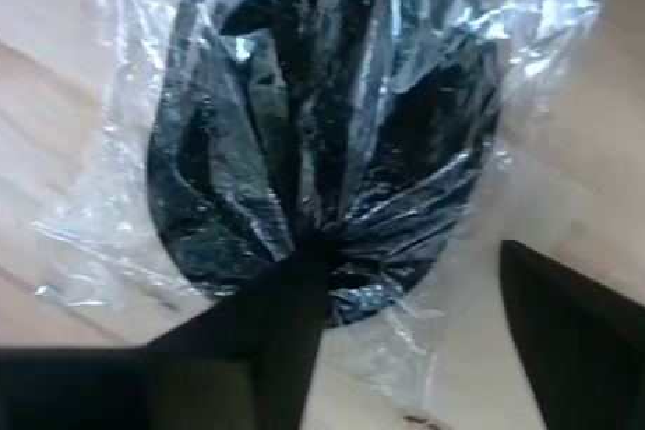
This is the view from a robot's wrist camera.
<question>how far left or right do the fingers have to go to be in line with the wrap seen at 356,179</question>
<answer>For the fingers to line up with the wrap seen at 356,179, the hand should shift 0.5 inches to the left.</answer>
